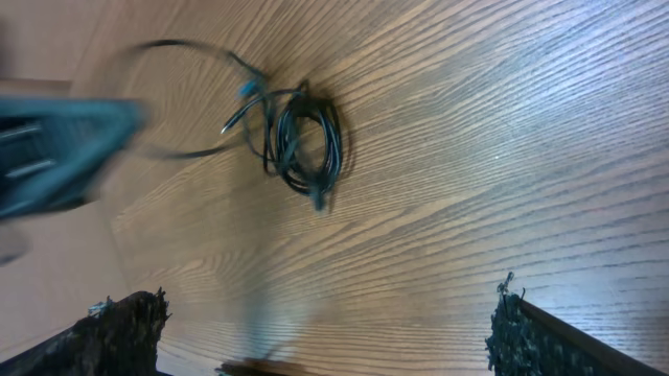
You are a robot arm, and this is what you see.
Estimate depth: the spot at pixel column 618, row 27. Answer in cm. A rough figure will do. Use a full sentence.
The photo places the spot at pixel column 618, row 27 at a depth of 21 centimetres.
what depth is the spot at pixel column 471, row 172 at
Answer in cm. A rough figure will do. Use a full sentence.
Along the camera's viewing axis, the spot at pixel column 471, row 172 is 28 centimetres out.
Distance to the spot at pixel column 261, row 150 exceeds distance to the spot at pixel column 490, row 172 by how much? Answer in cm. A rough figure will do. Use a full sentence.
The depth of the spot at pixel column 261, row 150 exceeds that of the spot at pixel column 490, row 172 by 18 centimetres.
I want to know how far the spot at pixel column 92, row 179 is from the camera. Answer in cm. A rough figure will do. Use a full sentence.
By my estimate, the spot at pixel column 92, row 179 is 22 centimetres from the camera.
